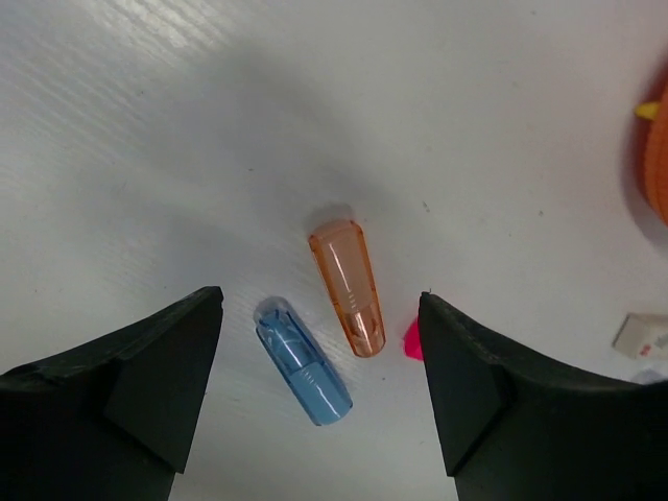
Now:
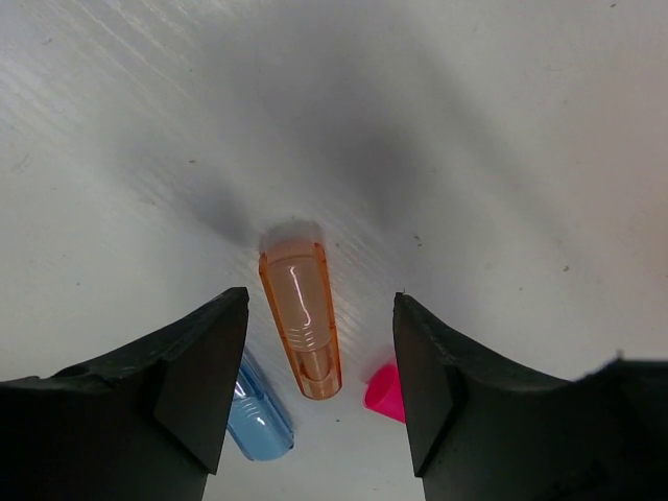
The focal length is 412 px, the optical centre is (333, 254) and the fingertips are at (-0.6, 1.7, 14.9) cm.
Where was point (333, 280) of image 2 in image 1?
[368, 248]
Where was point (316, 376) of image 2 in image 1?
[363, 335]
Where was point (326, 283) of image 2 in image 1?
[364, 251]
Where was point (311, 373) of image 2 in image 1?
[359, 332]
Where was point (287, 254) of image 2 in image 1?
[332, 230]
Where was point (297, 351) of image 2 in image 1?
[347, 313]
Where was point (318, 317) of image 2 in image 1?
[360, 281]
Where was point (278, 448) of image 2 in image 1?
[340, 408]
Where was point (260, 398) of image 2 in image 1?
[320, 363]
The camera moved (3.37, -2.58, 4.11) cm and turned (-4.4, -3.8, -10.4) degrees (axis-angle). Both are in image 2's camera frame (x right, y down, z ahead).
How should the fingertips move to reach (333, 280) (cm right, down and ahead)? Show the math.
In image 1: (368, 248)
Lens distortion: small
With the camera's turn undone = (368, 248) rotated by (4.4, 3.8, 10.4) degrees = (399, 225)
Parallax in x = 399 - 333 = 66 px
Pixels from centre = 399 - 333 = 66 px
Depth = (focal length · move right - pixels from centre · move ahead) / parallax = (412 · 3.37 - 66 · 4.11) / 66 = (1388.44 - 271.26) / 66 = 1117.18 / 66 = 16.9 cm
Right of the camera = (x - centre x) · depth / focal length = (333 - 333) · 16.9 / 412 = 0.0 cm
Down from the camera = (y - centre y) · depth / focal length = (280 - 254) · 16.9 / 412 = 1.1 cm
From the fingertips = (right, down, depth) - fingertips = (0.0, 1.1, 16.9) - (-0.6, 1.7, 14.9) = (0.6, -0.6, 2.0) cm
Would closing now pinch that exact spot? no
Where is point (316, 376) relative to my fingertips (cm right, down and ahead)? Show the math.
In image 1: (363, 335)
Lens distortion: small
With the camera's turn undone = (363, 335) rotated by (4.4, 3.8, 10.4) degrees = (378, 310)
Parallax in y = 310 - 376 = -66 px
Pixels from centre = 310 - 254 = 56 px
Depth = (focal length · move down - pixels from centre · move ahead) / parallax = (412 · (-2.58) - 56 · 4.11) / (-66) = (-1062.96 - 230.16) / (-66) = -1293.12 / (-66) = 19.6 cm
Right of the camera = (x - centre x) · depth / focal length = (316 - 333) · 19.6 / 412 = -0.8 cm
Down from the camera = (y - centre y) · depth / focal length = (376 - 254) · 19.6 / 412 = 5.8 cm
From the fingertips = (right, down, depth) - fingertips = (-0.8, 5.8, 19.6) - (-0.6, 1.7, 14.9) = (-0.2, 4.1, 4.7) cm
Would closing now pinch that exact spot? no
